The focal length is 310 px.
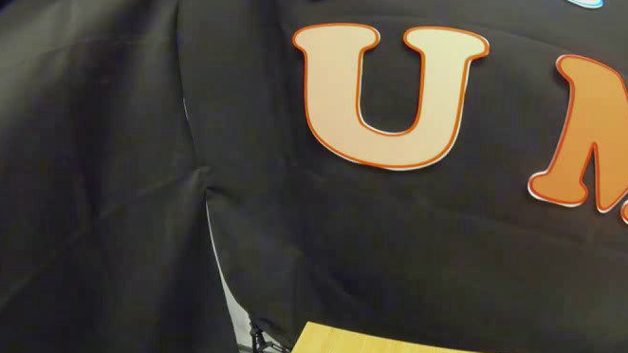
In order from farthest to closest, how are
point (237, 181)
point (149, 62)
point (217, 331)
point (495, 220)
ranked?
point (217, 331), point (237, 181), point (149, 62), point (495, 220)

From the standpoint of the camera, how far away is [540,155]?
39.7 cm

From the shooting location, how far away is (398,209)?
55.4 centimetres

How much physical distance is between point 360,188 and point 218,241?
0.452 m

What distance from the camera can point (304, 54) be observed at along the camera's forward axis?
53.9 cm

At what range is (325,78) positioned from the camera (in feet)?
1.758

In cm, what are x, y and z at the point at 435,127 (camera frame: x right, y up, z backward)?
(19.6, 10.0, -47.2)

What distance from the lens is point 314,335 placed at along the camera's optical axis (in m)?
0.564

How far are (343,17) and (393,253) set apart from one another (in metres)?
0.538

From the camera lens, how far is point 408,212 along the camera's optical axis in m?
0.546

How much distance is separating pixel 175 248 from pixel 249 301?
35.5 centimetres

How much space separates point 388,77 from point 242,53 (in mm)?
309

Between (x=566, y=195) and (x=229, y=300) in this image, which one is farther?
(x=229, y=300)

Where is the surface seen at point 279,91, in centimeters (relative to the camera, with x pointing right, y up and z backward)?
(-7.1, 19.7, -59.1)

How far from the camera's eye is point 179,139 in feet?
2.146

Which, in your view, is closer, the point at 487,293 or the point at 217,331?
the point at 487,293

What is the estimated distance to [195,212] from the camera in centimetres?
70.8

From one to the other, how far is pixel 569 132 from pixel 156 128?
769 millimetres

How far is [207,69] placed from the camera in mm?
624

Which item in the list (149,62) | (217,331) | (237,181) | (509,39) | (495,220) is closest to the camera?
(509,39)

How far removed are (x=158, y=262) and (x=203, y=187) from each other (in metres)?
0.236

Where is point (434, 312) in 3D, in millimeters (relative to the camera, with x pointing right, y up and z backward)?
(278, -347, -591)
